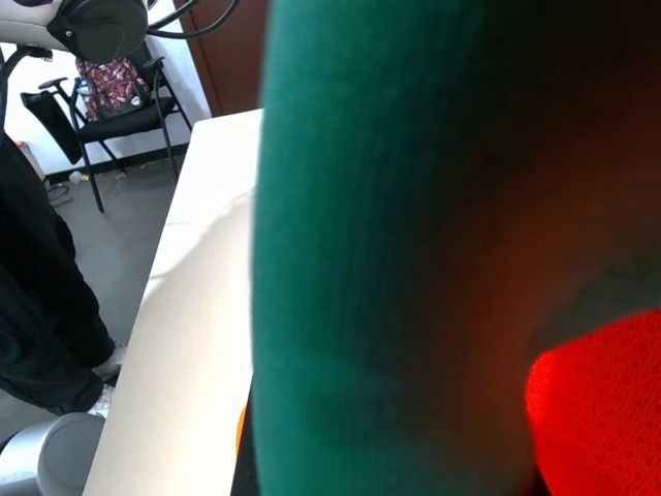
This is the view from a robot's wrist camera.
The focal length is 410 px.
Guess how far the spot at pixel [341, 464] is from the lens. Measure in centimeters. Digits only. 6.9
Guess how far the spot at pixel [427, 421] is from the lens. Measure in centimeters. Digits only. 7.2
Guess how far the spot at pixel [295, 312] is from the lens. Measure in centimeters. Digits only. 6.6
